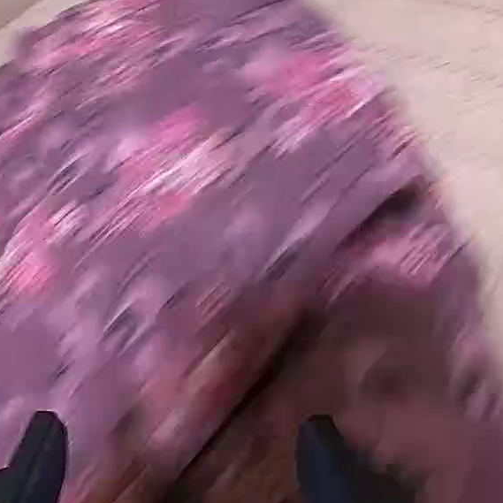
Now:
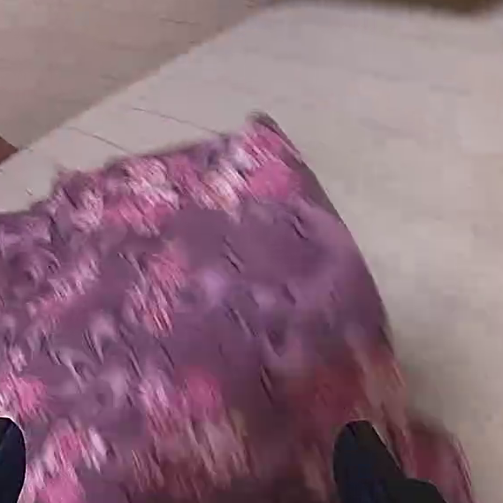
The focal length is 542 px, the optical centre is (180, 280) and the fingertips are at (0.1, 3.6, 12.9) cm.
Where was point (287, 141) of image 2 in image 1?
out of view
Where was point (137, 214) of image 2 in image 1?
[95, 44]
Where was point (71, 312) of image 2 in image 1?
[26, 138]
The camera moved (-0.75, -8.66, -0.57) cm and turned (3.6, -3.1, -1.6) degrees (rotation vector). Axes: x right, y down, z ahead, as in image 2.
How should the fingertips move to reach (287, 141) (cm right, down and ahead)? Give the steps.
Same point in image 1: out of view, so can't triangulate
Estimated depth ≈ 27.5 cm
Right of the camera ≈ 5.7 cm
Down from the camera ≈ -7.3 cm
Offset = (right, down, depth) − fingertips = (5.7, -7.3, 27.5) − (0.1, 3.6, 12.9) = (5.6, -10.9, 14.6) cm
Would the fingertips close on that exact spot? no
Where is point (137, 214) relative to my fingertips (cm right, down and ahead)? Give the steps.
Same point in image 1: (95, 44)
Lens distortion: too large to triangulate
Estimated depth ≈ 31.6 cm
Right of the camera = (x − centre x) × depth ÷ focal length = (137 − 180) × 31.6 ÷ 542 = -2.5 cm
Down from the camera = (y − centre y) × depth ÷ focal length = (214 − 280) × 31.6 ÷ 542 = -3.8 cm
Offset = (right, down, depth) − fingertips = (-2.5, -3.8, 31.6) − (0.1, 3.6, 12.9) = (-2.6, -7.4, 18.7) cm
Would the fingertips close on that exact spot? no
